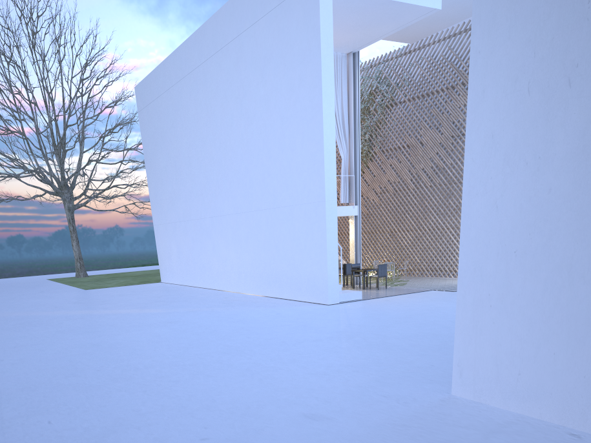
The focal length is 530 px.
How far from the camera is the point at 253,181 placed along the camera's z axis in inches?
379

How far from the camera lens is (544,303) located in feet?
9.05

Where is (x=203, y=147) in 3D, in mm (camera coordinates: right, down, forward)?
(-1742, -1273, 11288)

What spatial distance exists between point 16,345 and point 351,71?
7142mm

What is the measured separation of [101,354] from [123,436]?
2.57 m

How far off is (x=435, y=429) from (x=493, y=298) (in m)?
0.82

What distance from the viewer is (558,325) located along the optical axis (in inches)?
106

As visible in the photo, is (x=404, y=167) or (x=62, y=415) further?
(x=404, y=167)

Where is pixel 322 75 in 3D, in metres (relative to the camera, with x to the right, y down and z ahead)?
(0.33, -1.69, 7.92)

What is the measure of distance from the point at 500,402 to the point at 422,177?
891cm

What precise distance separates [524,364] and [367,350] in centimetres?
195

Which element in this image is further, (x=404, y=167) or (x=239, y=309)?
(x=404, y=167)

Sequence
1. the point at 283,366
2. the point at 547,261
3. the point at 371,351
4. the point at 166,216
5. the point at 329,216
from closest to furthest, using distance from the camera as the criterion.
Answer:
the point at 547,261, the point at 283,366, the point at 371,351, the point at 329,216, the point at 166,216

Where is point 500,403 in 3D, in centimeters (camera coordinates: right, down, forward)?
(118, 98, 293)

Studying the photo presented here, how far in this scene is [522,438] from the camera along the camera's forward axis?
2453mm

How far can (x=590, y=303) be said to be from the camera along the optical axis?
2560 mm

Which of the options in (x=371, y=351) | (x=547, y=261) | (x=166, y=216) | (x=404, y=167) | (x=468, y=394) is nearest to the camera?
(x=547, y=261)

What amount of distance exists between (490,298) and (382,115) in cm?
972

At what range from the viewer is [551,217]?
2777mm

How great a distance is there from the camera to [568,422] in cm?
257

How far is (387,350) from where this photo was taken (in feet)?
15.1

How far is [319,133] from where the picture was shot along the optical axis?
26.2 ft
